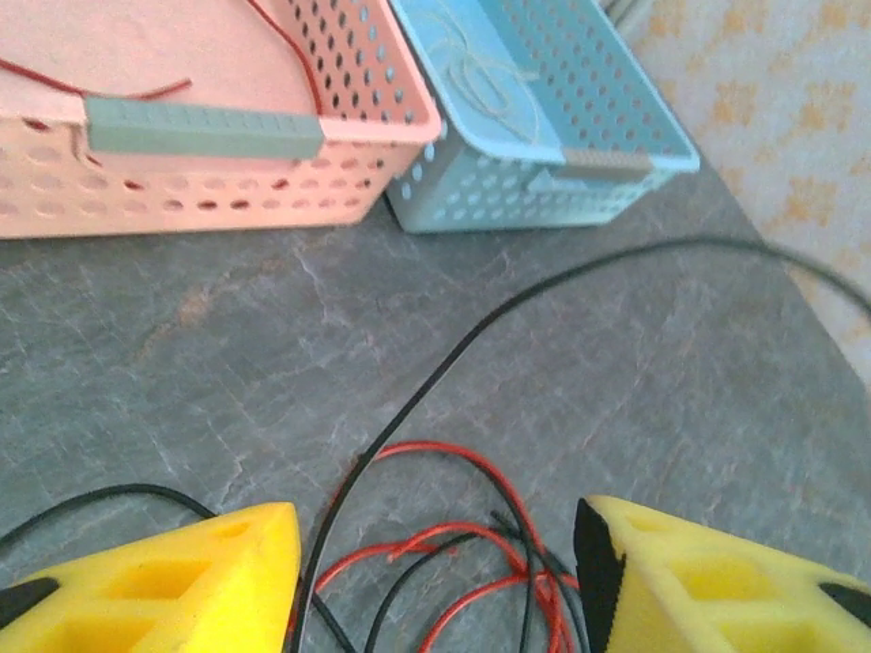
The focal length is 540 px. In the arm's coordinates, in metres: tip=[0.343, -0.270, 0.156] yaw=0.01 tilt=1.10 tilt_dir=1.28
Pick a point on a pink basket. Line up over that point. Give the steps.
Pink basket: at (116, 46)
Spot straight below the gripper: (255, 600)
Offset right in the picture ≈ -0.120 m
Offset up in the picture ≈ 0.256 m
Picture right, in the arm's axes = (cos(yaw), sin(yaw)) = (cos(0.01), sin(0.01)) = (1.000, 0.010)
Picture up, in the arm's axes = (-sin(yaw), cos(yaw)) = (-0.010, 1.000)
Move = offset right × picture right + offset up × picture up = -0.120 × (1.000, 0.010) + 0.256 × (-0.010, 1.000) = (-0.123, 0.255) m
New position = tip + move = (0.343, -0.270) + (-0.123, 0.255) = (0.220, -0.015) m
Length of the move = √((-0.123)² + 0.255²) = 0.283 m
Lined up to begin with (within 0.02 m)? 0.283 ≥ 0.02, so no
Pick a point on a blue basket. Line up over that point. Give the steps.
Blue basket: at (561, 132)
Spot straight below the gripper: (255, 600)
Offset right in the picture ≈ 0.185 m
Offset up in the picture ≈ 0.354 m
Picture right, in the arm's axes = (cos(yaw), sin(yaw)) = (cos(0.01), sin(0.01)) = (1.000, 0.010)
Picture up, in the arm's axes = (-sin(yaw), cos(yaw)) = (-0.010, 1.000)
Move = offset right × picture right + offset up × picture up = 0.185 × (1.000, 0.010) + 0.354 × (-0.010, 1.000) = (0.181, 0.356) m
New position = tip + move = (0.343, -0.270) + (0.181, 0.356) = (0.524, 0.086) m
Length of the move = √(0.181² + 0.356²) = 0.399 m
Lined up to begin with (within 0.02 m)? 0.399 ≥ 0.02, so no
